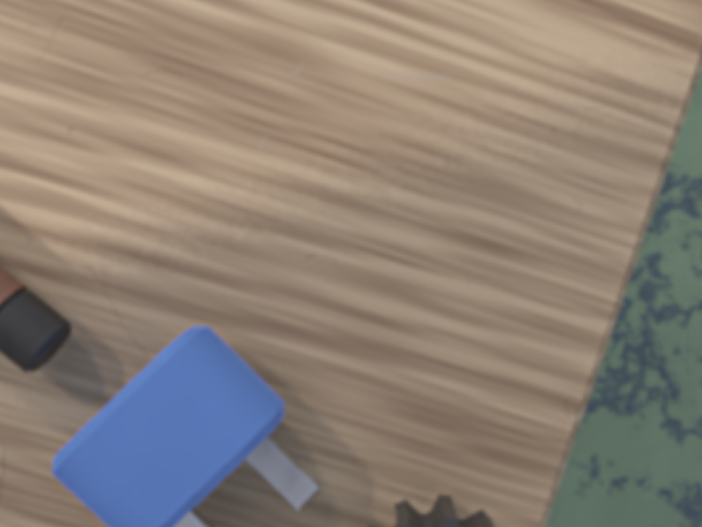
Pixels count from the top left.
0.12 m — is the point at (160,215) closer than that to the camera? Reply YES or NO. NO
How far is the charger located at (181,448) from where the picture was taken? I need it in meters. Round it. 0.20 m
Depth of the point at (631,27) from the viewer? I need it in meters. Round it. 0.22 m
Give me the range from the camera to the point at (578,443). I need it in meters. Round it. 0.84 m
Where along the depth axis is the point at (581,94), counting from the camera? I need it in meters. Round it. 0.22 m
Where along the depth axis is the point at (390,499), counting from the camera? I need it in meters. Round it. 0.22 m
